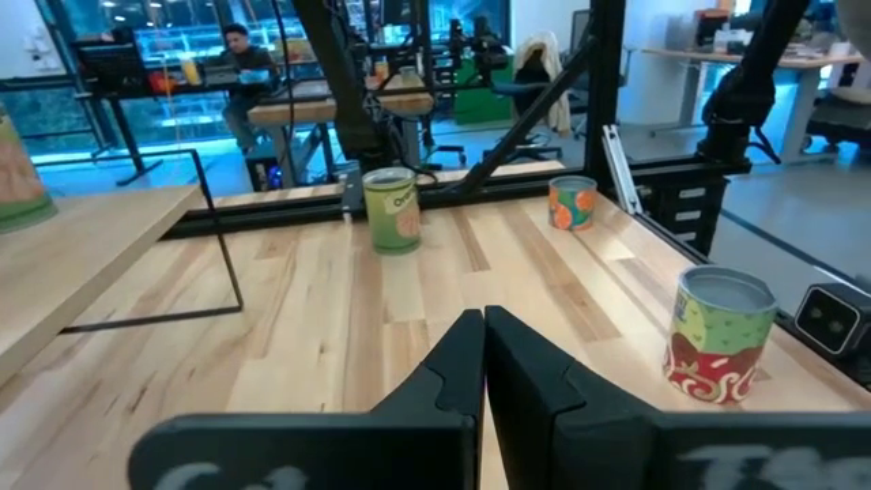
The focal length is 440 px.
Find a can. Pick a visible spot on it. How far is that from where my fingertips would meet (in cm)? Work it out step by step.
Where the fingertips would meet: at (481, 327), depth ≈ 11.0 cm
Can: at (388, 183), depth ≈ 56.8 cm
Ahead = object depth - fingertip depth = 56.8 - 11.0 = 45.8 cm
Right of the fingertips ≈ -7.6 cm
Down from the fingertips ≈ -10.5 cm
Distance = √(ahead² + right² + down²) = √(45.8² + (-7.6)² + (-10.5)²) = 47.6 cm
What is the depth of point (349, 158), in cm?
68.1
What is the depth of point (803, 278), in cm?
201.6
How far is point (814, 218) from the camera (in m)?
2.574
